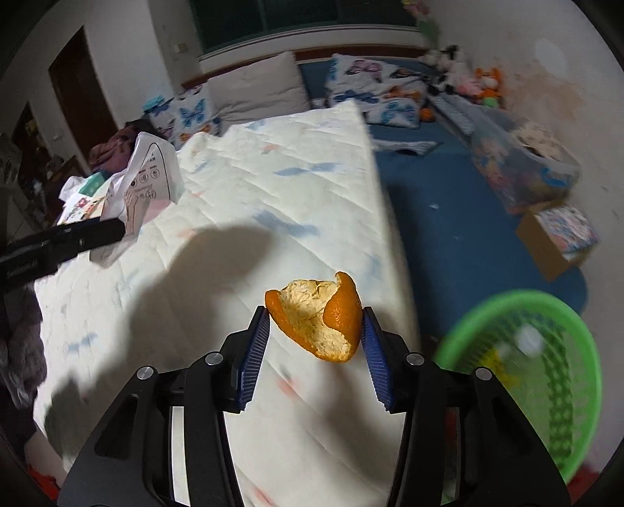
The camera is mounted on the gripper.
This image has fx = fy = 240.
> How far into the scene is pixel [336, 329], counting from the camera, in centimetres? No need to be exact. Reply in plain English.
Seen from the camera, pixel [336, 329] lies at a depth of 10 cm.
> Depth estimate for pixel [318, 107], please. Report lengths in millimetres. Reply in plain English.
The distance from the camera to pixel [318, 107] is 1274 mm.
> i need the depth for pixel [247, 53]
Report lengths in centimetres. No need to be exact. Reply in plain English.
Relative to the camera, pixel [247, 53] sits at a depth of 155 cm.
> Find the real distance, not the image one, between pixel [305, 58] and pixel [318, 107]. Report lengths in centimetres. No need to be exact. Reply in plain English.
Pixel [305, 58] and pixel [318, 107] sit about 49 cm from each other.
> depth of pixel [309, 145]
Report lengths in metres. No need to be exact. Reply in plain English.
The distance from the camera to pixel [309, 145] is 0.36 m.
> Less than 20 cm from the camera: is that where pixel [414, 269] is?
no
